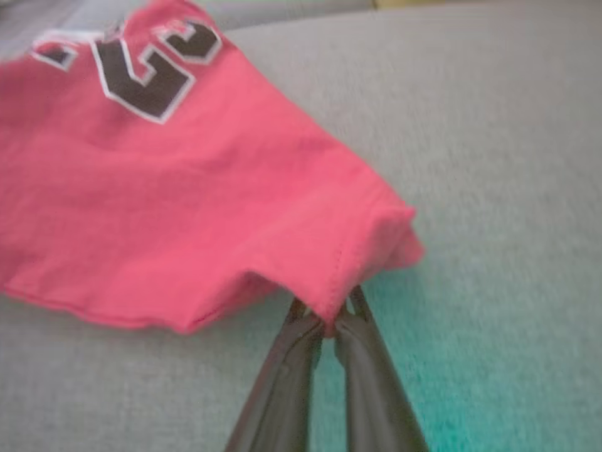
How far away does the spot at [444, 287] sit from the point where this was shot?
11.7 cm.
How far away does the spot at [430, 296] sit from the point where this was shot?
11.7 cm.
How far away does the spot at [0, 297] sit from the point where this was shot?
14.9 cm.
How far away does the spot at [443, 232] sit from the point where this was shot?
13.0 cm.
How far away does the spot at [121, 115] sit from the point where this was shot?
17.6 cm.
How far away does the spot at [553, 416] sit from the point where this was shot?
8.9 cm.
